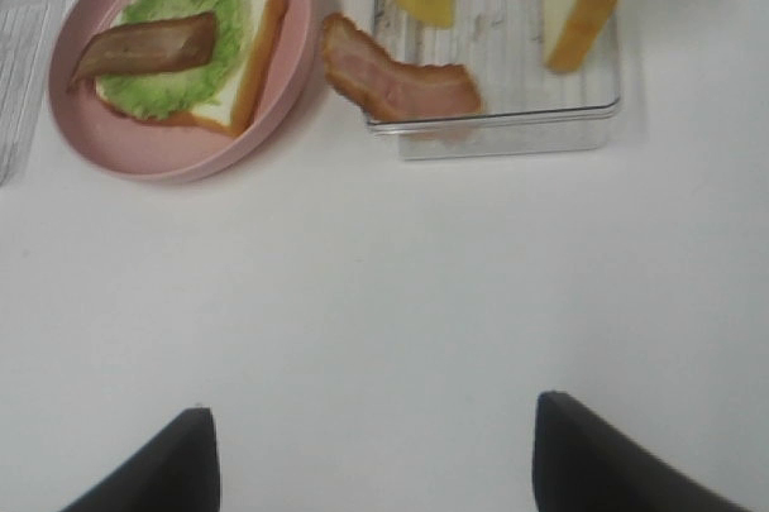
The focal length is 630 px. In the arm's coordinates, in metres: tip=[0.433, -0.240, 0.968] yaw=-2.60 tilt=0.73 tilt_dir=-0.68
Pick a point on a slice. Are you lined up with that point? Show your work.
Slice: at (573, 22)
Where the gripper would land if it went straight down: (483, 471)
Error right in the image ≈ 0.063 m
Error up in the image ≈ 0.219 m
Image right, in the arm's axes = (cos(yaw), sin(yaw)) = (cos(-2.60), sin(-2.60)) = (-0.857, -0.516)
Image up, in the arm's axes = (-sin(yaw), cos(yaw)) = (0.516, -0.857)
Move = error right × image right + error up × image up = 0.063 × (-0.857, -0.516) + 0.219 × (0.516, -0.857) = (0.059, -0.220) m
New position = tip + move = (0.433, -0.240) + (0.059, -0.220) = (0.492, -0.460) m
Length of the move = √(0.059² + (-0.220)²) = 0.228 m
Lined up (within 0.02 m)? 0.228 ≥ 0.02, so no
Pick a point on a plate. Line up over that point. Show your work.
Plate: at (171, 154)
Where the gripper would land if it went straight down: (483, 471)
Error right in the image ≈ -0.197 m
Error up in the image ≈ 0.208 m
Image right, in the arm's axes = (cos(yaw), sin(yaw)) = (cos(-2.60), sin(-2.60)) = (-0.857, -0.516)
Image up, in the arm's axes = (-sin(yaw), cos(yaw)) = (0.516, -0.857)
Move = error right × image right + error up × image up = -0.197 × (-0.857, -0.516) + 0.208 × (0.516, -0.857) = (0.276, -0.077) m
New position = tip + move = (0.433, -0.240) + (0.276, -0.077) = (0.709, -0.317) m
Length of the move = √(0.276² + (-0.077)²) = 0.287 m
Lined up before the move (within 0.02 m)? 0.287 ≥ 0.02, so no
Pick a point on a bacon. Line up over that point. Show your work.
Bacon: at (168, 44)
Where the gripper would land if it went straight down: (483, 471)
Error right in the image ≈ -0.191 m
Error up in the image ≈ 0.277 m
Image right, in the arm's axes = (cos(yaw), sin(yaw)) = (cos(-2.60), sin(-2.60)) = (-0.857, -0.516)
Image up, in the arm's axes = (-sin(yaw), cos(yaw)) = (0.516, -0.857)
Move = error right × image right + error up × image up = -0.191 × (-0.857, -0.516) + 0.277 × (0.516, -0.857) = (0.307, -0.139) m
New position = tip + move = (0.433, -0.240) + (0.307, -0.139) = (0.740, -0.379) m
Length of the move = √(0.307² + (-0.139)²) = 0.337 m
Lined up before the move (within 0.02 m)? 0.337 ≥ 0.02, so no
